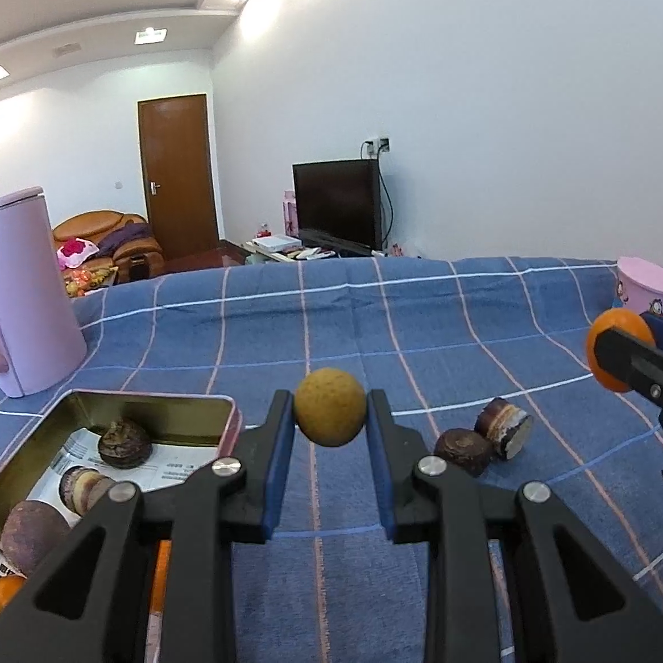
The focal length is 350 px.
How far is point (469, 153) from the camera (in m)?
1.187
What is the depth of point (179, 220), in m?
3.880
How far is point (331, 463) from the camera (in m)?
0.209
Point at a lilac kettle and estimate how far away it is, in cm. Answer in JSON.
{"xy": [33, 340], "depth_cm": 27.2}
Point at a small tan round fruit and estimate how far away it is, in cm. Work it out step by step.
Location: (331, 402)
Edge pixels: (330, 368), (330, 446)
Size in the image = 446 − 368 = 78 px
Physical size ≈ 2.6 cm
Depth = focal length × physical size ÷ size in the image = 350 × 2.6 ÷ 78 = 11.7 cm
